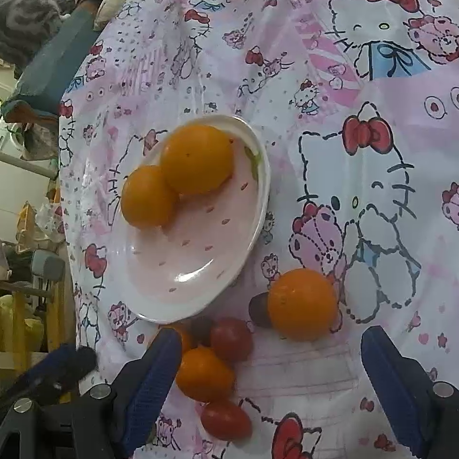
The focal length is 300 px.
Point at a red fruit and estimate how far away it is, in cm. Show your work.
Location: (230, 337)
Opposite edges: (231, 317), (231, 362)
Apparent size = 362 − 317 = 45 px
Real size ≈ 3.2 cm
Distance = focal length × real size / apparent size = 300 × 3.2 / 45 = 21.3 cm
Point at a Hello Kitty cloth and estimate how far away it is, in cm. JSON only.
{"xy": [455, 106], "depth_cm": 15.3}
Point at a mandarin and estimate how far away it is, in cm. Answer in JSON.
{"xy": [196, 159], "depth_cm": 22.4}
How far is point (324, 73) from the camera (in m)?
0.206
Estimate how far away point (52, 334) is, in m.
1.200
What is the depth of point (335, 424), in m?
0.146
